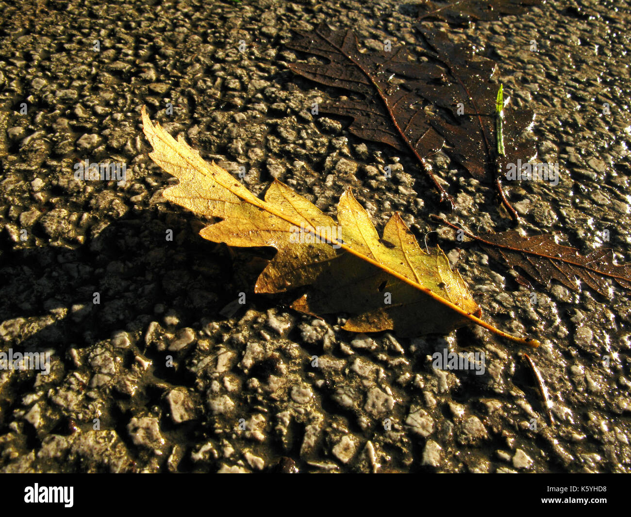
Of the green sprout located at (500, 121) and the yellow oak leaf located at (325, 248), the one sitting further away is the green sprout.
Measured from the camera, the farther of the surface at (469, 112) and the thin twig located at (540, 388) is the surface at (469, 112).
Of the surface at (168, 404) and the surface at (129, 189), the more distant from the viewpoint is the surface at (129, 189).
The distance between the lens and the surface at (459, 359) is 12.9 cm.
